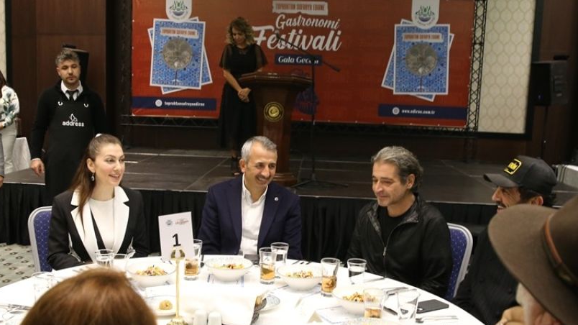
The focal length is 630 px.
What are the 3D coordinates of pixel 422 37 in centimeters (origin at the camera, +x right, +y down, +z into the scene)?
(168, -157, 809)

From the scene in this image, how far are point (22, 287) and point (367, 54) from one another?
646 cm

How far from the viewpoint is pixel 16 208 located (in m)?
5.65

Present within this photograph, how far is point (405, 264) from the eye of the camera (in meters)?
3.03

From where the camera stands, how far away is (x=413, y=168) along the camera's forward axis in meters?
3.08

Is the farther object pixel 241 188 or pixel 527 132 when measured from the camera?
pixel 527 132

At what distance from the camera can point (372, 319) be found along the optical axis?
1969 millimetres

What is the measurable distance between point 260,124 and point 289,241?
1.83 metres

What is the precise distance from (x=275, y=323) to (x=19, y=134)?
7553mm

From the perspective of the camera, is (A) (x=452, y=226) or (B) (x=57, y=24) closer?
(A) (x=452, y=226)

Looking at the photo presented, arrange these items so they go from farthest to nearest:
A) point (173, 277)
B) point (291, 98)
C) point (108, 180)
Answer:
point (291, 98), point (108, 180), point (173, 277)

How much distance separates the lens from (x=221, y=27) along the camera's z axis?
804 centimetres

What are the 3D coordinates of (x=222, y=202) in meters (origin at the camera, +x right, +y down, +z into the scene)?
(-0.37, 0.22, 3.46)

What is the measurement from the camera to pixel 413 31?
809cm

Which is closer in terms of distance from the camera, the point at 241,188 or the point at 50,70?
the point at 241,188

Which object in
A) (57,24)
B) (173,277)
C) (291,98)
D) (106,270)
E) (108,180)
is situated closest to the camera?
(106,270)

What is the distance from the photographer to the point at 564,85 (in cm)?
738

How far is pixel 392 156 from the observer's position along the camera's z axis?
306cm

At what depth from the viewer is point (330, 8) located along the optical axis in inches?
321

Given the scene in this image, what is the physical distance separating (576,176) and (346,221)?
3228 millimetres

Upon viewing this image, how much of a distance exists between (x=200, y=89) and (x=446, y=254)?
5713mm

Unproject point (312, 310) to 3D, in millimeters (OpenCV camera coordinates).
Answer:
(82, 527, 2214)

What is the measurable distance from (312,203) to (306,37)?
3610mm
